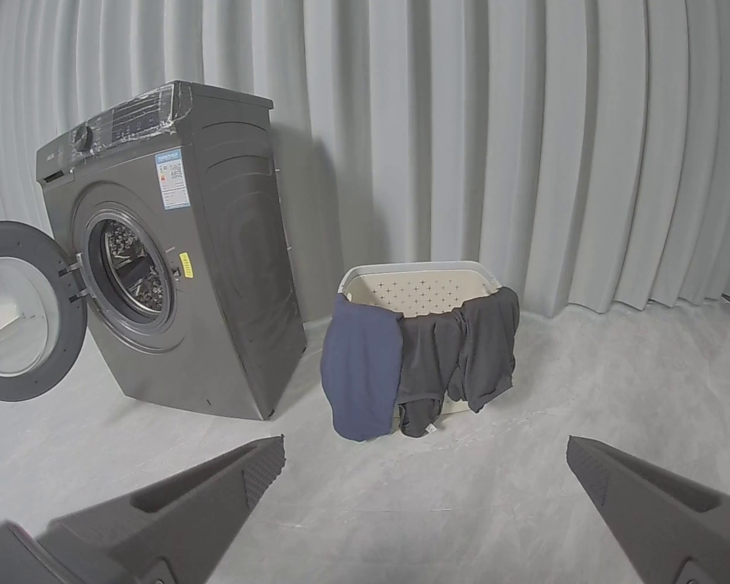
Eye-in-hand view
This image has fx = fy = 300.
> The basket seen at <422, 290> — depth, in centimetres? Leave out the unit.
87.0
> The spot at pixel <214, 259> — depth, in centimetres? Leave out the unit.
62.2
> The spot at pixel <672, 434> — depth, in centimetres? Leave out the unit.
51.7
